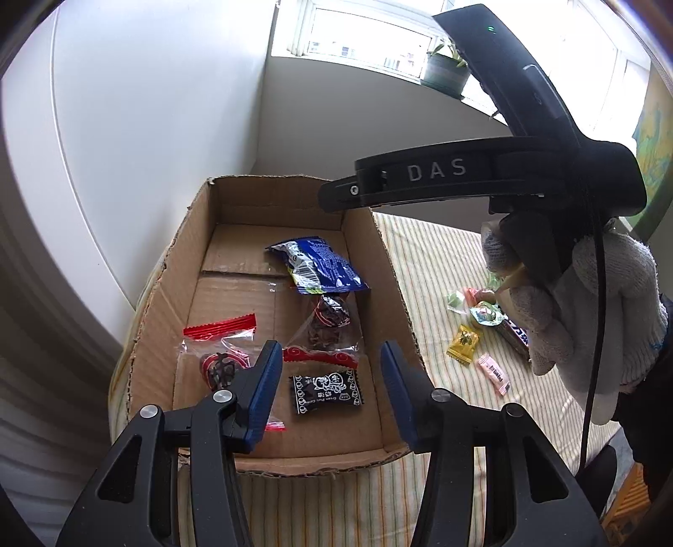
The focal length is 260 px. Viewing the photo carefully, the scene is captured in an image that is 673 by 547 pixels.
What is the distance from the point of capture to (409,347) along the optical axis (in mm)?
159

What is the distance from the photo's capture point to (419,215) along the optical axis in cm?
84.6

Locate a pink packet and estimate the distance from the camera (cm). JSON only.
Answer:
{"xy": [494, 374], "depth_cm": 21.4}

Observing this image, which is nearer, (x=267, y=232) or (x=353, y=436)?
(x=353, y=436)

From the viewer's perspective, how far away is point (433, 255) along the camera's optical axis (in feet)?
1.05

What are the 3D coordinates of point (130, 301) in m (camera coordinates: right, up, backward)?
(-0.170, -0.019, -0.169)

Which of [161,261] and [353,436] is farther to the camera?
[161,261]

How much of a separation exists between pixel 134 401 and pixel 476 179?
18.6 cm

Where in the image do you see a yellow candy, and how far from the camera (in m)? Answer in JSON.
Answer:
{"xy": [462, 343], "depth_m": 0.232}

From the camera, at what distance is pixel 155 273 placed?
0.685 ft

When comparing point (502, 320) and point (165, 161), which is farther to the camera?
point (502, 320)

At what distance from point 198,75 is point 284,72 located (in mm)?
412

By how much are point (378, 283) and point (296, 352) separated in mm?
86

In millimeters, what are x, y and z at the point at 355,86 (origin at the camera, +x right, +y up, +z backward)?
(62, 499, -530)

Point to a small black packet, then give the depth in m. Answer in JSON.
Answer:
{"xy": [326, 389], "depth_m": 0.170}

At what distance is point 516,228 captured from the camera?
0.10 metres

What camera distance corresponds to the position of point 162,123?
0.17m

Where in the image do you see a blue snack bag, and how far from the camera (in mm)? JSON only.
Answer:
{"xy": [321, 269], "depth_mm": 216}

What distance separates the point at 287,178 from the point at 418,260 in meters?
0.18

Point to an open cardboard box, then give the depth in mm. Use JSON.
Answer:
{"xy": [395, 290], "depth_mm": 185}

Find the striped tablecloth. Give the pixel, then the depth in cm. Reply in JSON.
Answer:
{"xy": [442, 261], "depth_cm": 31.7}

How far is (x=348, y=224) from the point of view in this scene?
28.9 centimetres

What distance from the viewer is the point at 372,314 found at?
21.2 centimetres
